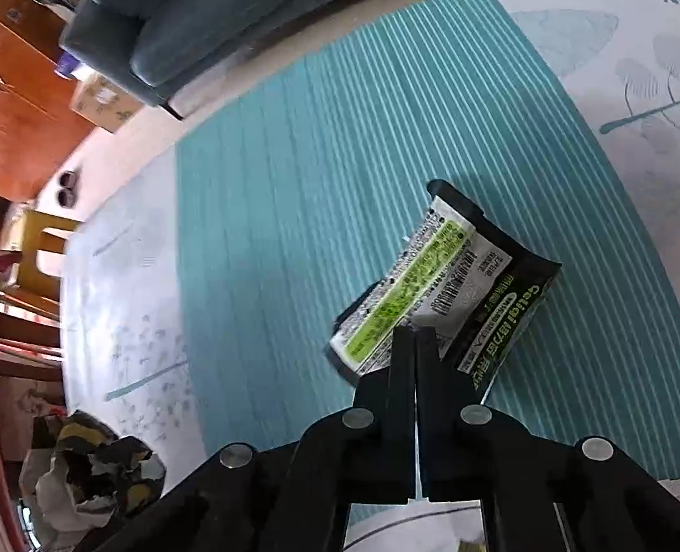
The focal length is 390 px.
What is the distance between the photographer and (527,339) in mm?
134

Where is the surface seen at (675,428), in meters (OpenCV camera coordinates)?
(0.122, 0.063, 0.098)

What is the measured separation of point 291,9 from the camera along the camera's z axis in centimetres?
113.1

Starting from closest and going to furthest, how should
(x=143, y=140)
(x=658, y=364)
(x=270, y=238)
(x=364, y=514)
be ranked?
(x=658, y=364), (x=364, y=514), (x=270, y=238), (x=143, y=140)

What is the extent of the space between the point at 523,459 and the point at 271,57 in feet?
5.379

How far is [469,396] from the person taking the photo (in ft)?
0.297

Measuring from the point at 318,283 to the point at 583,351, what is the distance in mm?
116

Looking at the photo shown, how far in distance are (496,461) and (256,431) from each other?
5.51 inches

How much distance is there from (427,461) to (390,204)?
0.120 m

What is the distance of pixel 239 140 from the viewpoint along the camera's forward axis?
0.758ft

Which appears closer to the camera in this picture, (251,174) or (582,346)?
(582,346)

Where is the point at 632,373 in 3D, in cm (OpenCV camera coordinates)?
(10.6, 3.9, 11.2)

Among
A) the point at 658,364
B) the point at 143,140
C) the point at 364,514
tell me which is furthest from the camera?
the point at 143,140

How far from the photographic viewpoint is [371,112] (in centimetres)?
18.7

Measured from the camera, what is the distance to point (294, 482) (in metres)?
0.068

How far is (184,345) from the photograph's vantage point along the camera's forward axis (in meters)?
0.212

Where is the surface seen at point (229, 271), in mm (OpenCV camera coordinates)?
(-60, -2, 207)

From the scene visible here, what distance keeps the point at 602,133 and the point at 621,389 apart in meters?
0.107

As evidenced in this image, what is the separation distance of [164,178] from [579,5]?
0.294 meters

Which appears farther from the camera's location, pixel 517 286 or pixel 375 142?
pixel 375 142

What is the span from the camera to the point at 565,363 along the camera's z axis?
0.412ft

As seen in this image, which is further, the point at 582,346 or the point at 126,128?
the point at 126,128

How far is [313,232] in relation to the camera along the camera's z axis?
0.186m
